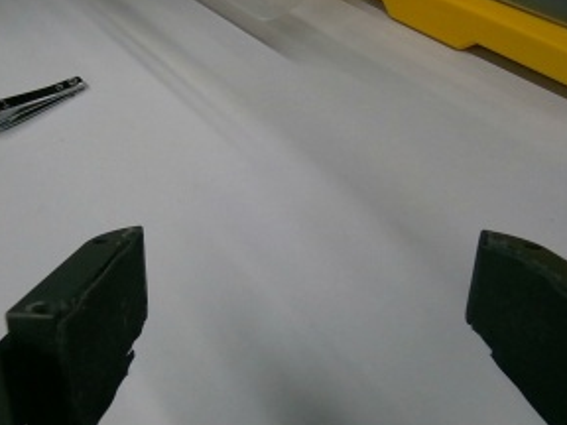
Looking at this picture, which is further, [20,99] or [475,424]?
[20,99]

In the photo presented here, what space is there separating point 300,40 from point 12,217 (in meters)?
0.182

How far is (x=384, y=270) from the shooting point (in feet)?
0.533

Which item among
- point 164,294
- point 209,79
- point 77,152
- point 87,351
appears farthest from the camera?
point 209,79

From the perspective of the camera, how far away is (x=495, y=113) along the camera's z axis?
21.0 centimetres

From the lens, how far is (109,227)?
0.595 feet

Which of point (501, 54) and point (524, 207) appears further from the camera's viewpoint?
point (501, 54)

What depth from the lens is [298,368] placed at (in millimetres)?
142

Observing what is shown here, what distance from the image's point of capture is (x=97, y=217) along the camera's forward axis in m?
0.185

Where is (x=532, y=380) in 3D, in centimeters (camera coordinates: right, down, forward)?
(4.6, 3.1, 8.0)

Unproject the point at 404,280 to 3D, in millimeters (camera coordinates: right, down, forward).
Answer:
(44, 25, 160)

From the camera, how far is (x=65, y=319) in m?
0.060

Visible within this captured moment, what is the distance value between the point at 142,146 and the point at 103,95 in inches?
2.10

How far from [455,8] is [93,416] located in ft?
0.805

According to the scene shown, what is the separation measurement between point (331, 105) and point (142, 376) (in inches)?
6.03

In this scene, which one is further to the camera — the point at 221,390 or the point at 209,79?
the point at 209,79

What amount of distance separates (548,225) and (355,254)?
7.6 cm

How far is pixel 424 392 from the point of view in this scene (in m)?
0.136

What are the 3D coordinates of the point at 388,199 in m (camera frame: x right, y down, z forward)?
(0.044, -0.005, 0.182)

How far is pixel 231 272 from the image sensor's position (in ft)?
0.542

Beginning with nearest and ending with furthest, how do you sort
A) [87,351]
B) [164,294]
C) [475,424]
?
1. [87,351]
2. [475,424]
3. [164,294]

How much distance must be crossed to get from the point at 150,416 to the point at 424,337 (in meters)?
0.094

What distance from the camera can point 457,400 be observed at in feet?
0.440
